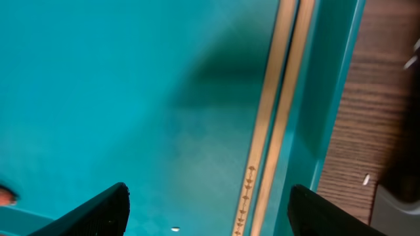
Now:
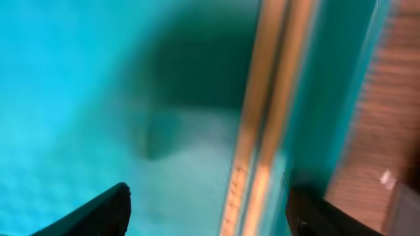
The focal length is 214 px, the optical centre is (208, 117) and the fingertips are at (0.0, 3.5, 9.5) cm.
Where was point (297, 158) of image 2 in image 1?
[296, 158]
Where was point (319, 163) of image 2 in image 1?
[311, 163]
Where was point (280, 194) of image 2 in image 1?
[284, 189]
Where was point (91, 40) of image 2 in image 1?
[147, 67]
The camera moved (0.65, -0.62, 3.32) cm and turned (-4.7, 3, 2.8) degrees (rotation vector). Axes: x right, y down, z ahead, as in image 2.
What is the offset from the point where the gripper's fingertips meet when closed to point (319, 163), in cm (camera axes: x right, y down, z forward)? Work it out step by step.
In image 1: (311, 163)
Lens distortion: small
Corrected for the turn = (311, 163) rotated by (4.7, -3, -2.8) degrees = (298, 139)
Shift in y = 139 - 163 = -24 px
Pixels from centre = 139 - 117 = 22 px
Depth = (focal length * move down - pixels from centre * move ahead) / shift = (214 * (-0.62) - 22 * 3.32) / (-24) = (-132.68 - 73.04) / (-24) = -205.72 / (-24) = 8.6 cm
Right of the camera = (x - centre x) * depth / focal length = (319 - 208) * 8.6 / 214 = 4.5 cm
Down from the camera = (y - centre y) * depth / focal length = (163 - 117) * 8.6 / 214 = 1.8 cm
Offset = (right, down, depth) - fingertips = (4.5, 1.8, 8.6) - (0.0, 3.5, 9.5) = (4.5, -1.7, -0.9) cm
Between the fingers? no
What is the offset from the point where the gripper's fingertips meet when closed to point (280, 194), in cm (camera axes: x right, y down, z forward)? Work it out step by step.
In image 1: (284, 189)
Lens distortion: small
Corrected for the turn = (284, 189) rotated by (4.7, -3, -2.8) degrees = (273, 166)
Shift in y = 166 - 194 = -28 px
Pixels from centre = 166 - 117 = 49 px
Depth = (focal length * move down - pixels from centre * move ahead) / shift = (214 * (-0.62) - 49 * 3.32) / (-28) = (-132.68 - 162.68) / (-28) = -295.36 / (-28) = 10.5 cm
Right of the camera = (x - centre x) * depth / focal length = (280 - 208) * 10.5 / 214 = 3.5 cm
Down from the camera = (y - centre y) * depth / focal length = (194 - 117) * 10.5 / 214 = 3.8 cm
Offset = (right, down, depth) - fingertips = (3.5, 3.8, 10.5) - (0.0, 3.5, 9.5) = (3.5, 0.3, 1.0) cm
Between the fingers? maybe
